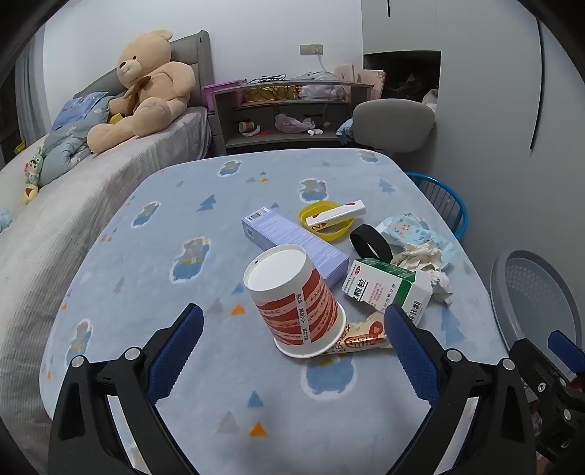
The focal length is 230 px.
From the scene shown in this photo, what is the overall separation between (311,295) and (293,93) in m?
1.597

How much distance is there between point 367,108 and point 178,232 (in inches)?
28.44

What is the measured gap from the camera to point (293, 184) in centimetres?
42.8

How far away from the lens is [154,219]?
379mm

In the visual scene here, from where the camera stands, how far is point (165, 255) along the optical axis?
306 millimetres

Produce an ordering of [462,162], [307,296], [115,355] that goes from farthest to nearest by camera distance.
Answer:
[462,162] > [115,355] > [307,296]

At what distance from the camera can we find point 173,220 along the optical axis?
370mm

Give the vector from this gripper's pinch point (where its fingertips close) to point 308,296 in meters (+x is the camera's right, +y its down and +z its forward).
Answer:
(0.011, -0.001, 0.029)

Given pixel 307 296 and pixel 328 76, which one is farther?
pixel 328 76

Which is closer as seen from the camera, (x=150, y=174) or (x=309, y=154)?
(x=309, y=154)

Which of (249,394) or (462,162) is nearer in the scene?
(249,394)

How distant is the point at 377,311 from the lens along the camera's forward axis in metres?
0.197

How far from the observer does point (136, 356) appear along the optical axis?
60 mm

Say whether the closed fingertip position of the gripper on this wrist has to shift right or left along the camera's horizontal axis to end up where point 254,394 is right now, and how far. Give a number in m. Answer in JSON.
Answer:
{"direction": "left", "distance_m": 0.036}

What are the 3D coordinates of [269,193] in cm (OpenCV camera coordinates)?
(-4.6, -10.5, 41.0)

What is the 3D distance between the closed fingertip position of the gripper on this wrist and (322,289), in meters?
0.046

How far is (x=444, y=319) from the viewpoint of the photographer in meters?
0.209

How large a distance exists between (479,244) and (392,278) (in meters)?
0.656

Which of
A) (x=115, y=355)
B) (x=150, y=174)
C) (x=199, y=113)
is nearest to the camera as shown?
(x=115, y=355)

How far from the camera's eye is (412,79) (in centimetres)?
103.1

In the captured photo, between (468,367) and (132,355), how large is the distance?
12.2 centimetres

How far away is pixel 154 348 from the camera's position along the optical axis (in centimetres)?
6.8

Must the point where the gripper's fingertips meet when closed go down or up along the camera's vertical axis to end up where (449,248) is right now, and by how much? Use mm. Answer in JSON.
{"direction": "up", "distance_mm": 36}

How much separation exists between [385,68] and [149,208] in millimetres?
1655

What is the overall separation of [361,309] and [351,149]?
478 millimetres

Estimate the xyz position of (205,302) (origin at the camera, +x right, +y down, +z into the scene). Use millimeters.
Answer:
(-105, 63, 246)

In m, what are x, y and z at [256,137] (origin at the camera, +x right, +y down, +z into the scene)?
(-0.207, -0.624, 1.129)
